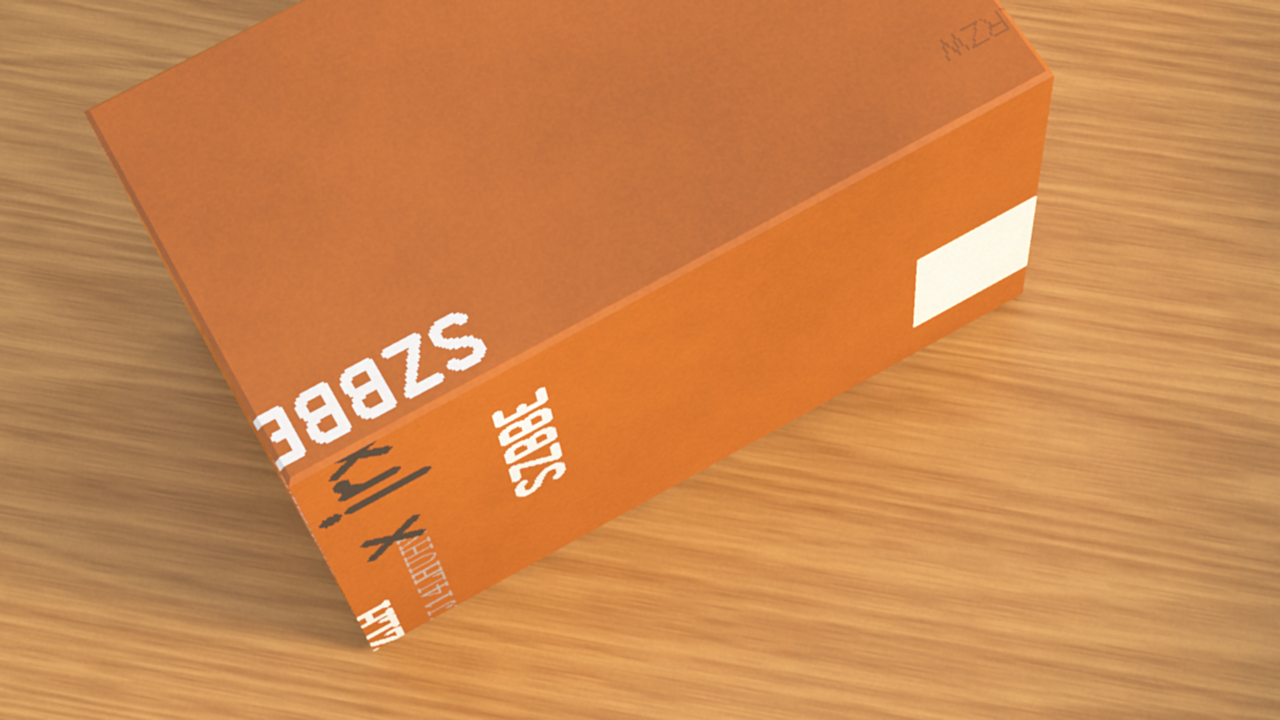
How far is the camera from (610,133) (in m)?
0.37

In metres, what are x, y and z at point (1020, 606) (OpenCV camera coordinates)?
(0.059, 0.038, 0.411)

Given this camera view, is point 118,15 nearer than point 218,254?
No

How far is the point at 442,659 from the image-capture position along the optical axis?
414mm

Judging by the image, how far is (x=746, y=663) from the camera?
41.0 centimetres

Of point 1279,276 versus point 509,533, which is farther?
point 1279,276

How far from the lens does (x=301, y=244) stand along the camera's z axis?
0.36 m

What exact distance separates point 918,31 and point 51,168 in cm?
16.3

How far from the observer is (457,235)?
0.36m

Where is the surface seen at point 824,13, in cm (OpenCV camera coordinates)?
(2.6, -4.9, 37.3)

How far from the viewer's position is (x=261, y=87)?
1.230ft

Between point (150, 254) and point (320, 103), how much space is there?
0.09 m

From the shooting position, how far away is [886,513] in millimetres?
419

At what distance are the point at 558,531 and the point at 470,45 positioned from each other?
0.08 m

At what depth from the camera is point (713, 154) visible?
0.37 meters

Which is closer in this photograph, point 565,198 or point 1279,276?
point 565,198

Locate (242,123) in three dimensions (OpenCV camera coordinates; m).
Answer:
(-0.056, -0.033, 0.373)

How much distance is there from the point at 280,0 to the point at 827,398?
122 mm

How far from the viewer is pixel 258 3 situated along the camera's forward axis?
46.5cm

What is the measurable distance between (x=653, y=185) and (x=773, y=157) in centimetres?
1.7

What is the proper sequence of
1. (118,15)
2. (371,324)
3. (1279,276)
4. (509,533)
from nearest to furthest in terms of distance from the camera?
(371,324) → (509,533) → (1279,276) → (118,15)

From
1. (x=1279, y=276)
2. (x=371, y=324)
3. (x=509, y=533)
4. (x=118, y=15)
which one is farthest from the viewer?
(x=118, y=15)
